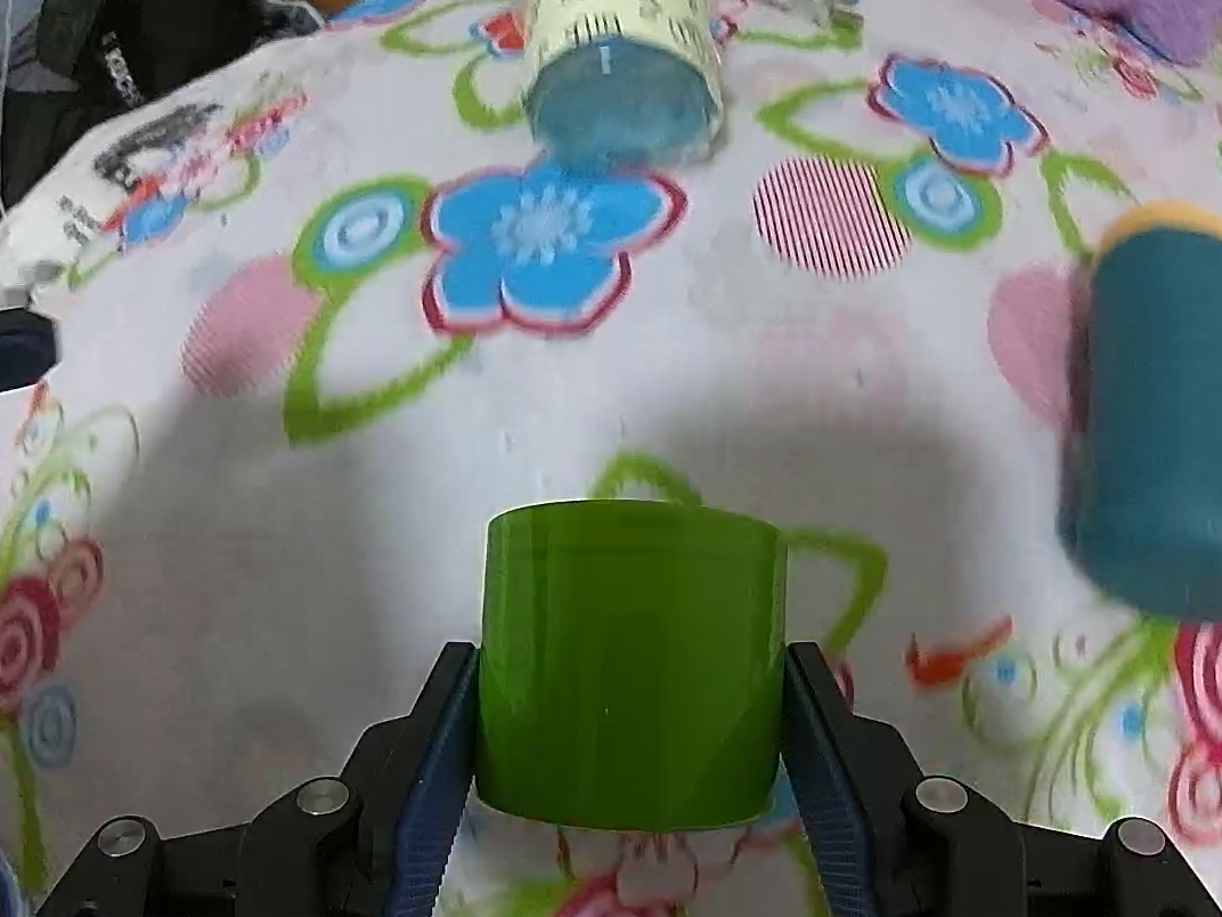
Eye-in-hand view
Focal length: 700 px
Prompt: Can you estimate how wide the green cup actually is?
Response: 4.5 cm.

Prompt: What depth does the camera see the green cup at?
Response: 9.4 cm.

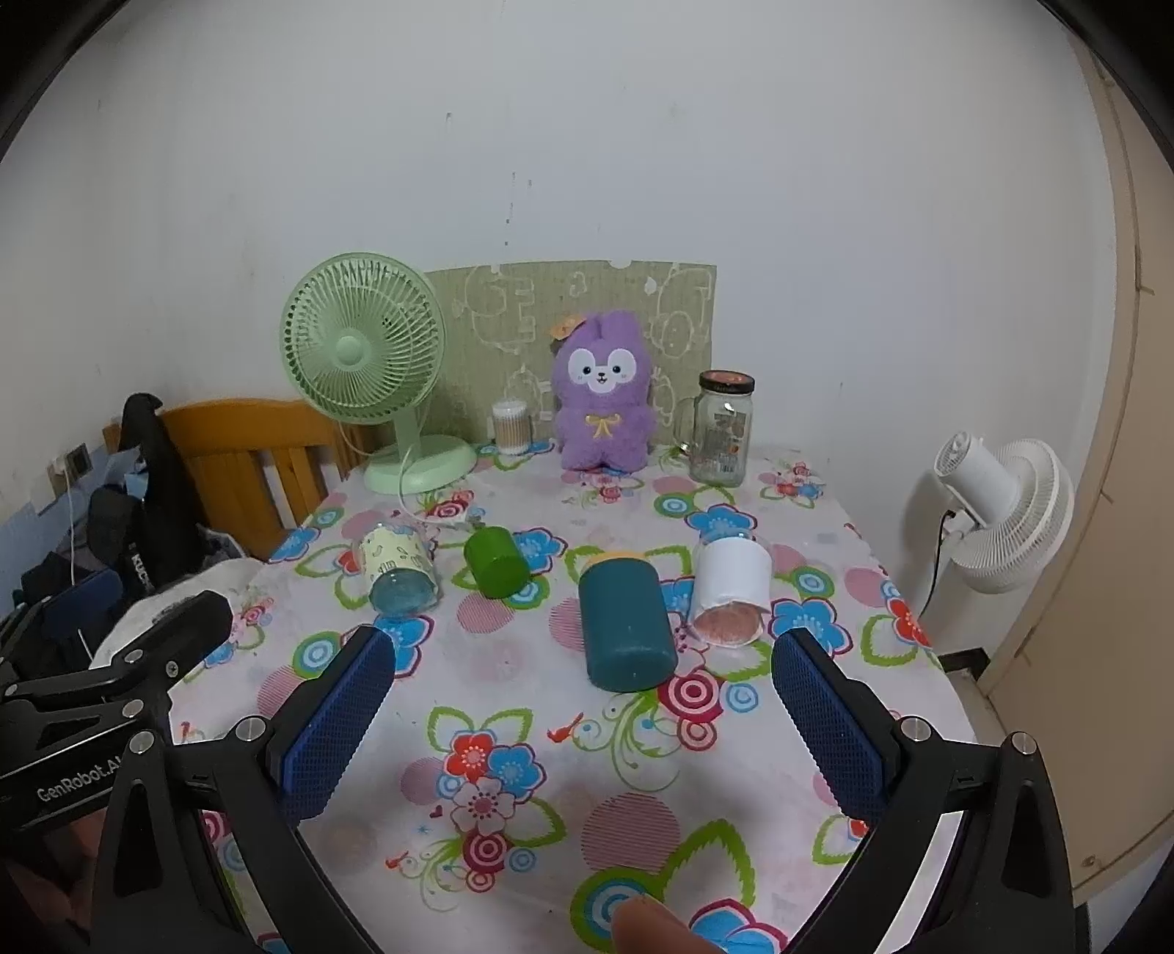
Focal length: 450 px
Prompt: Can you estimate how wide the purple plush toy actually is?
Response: 12.4 cm.

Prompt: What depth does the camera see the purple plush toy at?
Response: 58.1 cm.

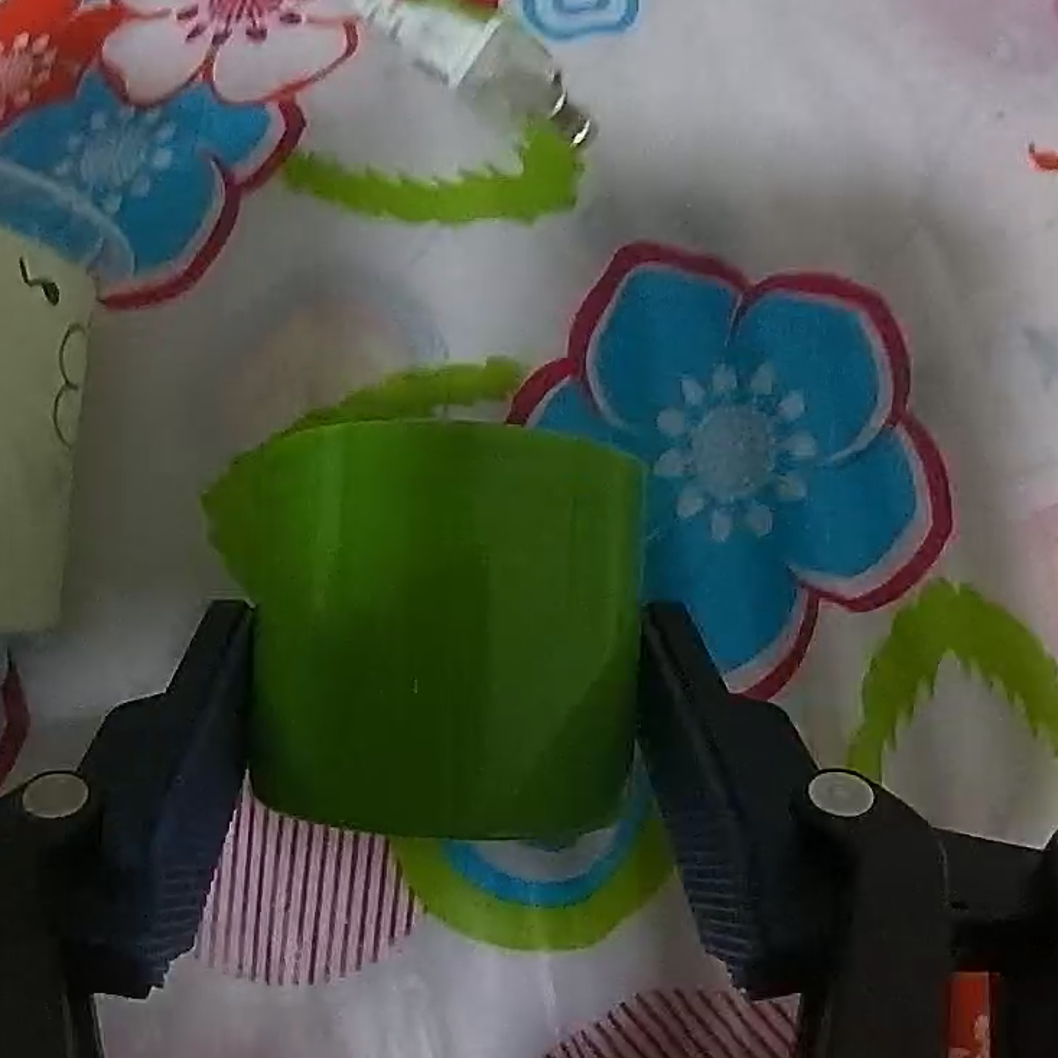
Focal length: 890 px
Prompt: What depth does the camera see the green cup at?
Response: 9.6 cm.

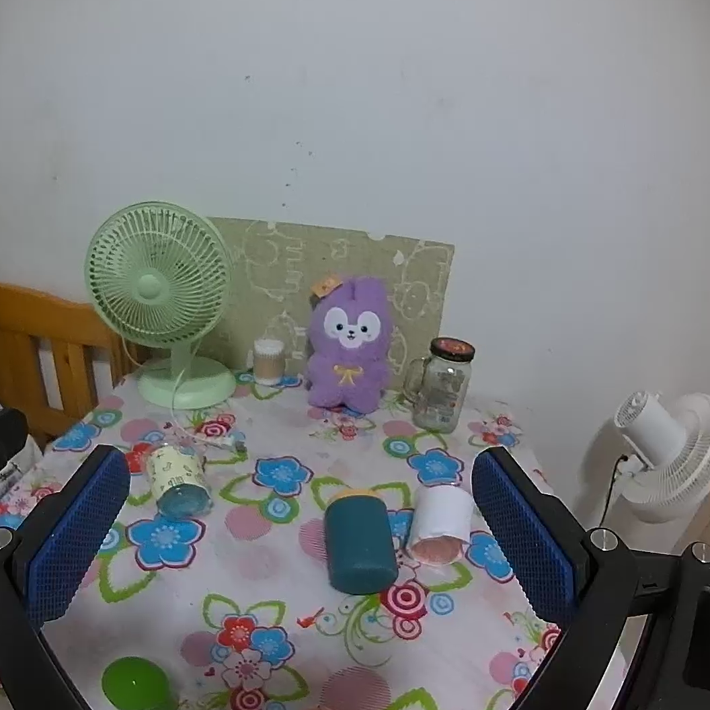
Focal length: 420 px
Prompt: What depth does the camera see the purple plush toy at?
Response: 66.3 cm.

